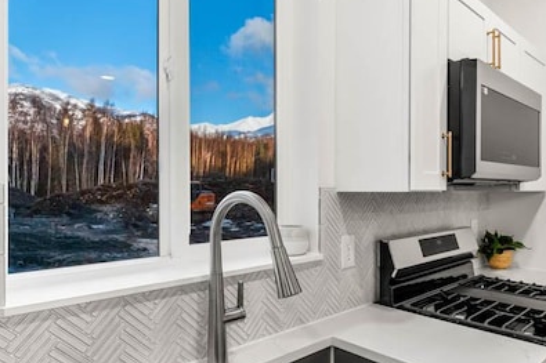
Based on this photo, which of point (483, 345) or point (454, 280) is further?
point (454, 280)

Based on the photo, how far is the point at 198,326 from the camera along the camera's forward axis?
1139 mm

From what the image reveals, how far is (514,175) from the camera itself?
5.59 feet

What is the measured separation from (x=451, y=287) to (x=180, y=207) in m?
1.34

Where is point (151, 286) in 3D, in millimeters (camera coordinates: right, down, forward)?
(-292, 254, 1041)

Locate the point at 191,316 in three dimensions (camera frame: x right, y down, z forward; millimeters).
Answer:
(-212, 356, 1125)

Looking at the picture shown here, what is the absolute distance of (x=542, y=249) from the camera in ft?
7.67

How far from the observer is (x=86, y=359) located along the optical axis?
3.11ft

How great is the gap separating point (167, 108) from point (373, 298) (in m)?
1.07

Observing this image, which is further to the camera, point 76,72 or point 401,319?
point 401,319

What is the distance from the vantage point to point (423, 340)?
1.28 metres

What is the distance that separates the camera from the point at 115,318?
991mm

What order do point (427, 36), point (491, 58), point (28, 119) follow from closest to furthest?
point (28, 119) < point (427, 36) < point (491, 58)

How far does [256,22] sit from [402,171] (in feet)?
2.47

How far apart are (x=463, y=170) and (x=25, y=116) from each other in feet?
4.27

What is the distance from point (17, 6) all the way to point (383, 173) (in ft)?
3.61

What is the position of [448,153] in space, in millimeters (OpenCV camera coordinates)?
(604, -95, 1438)

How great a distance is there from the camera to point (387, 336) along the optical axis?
4.30 ft

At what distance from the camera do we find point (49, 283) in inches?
41.4

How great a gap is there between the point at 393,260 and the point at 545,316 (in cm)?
57

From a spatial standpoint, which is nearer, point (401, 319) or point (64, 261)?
point (64, 261)

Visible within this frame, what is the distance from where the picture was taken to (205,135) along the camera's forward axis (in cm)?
142

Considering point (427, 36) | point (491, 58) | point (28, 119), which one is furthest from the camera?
point (491, 58)
